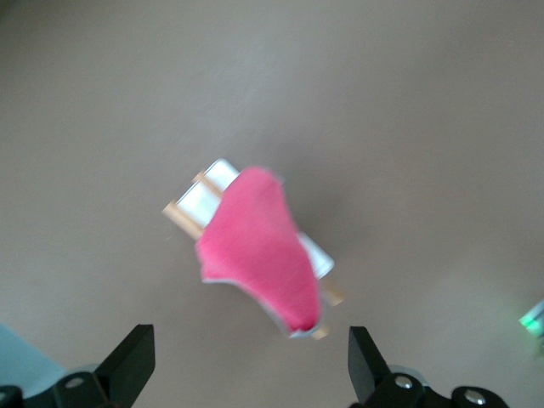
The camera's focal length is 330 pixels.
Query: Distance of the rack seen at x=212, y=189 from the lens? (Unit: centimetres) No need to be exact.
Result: Depth: 50 centimetres.
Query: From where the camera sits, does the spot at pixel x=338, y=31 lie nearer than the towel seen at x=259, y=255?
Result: no
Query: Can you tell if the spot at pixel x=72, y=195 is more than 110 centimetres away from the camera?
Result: no
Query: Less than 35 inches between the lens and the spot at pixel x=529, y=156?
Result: yes
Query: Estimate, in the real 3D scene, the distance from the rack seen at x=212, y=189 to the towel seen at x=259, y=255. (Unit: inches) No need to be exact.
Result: Estimated: 8 inches.
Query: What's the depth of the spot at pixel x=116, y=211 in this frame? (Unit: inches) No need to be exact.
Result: Approximately 20 inches.
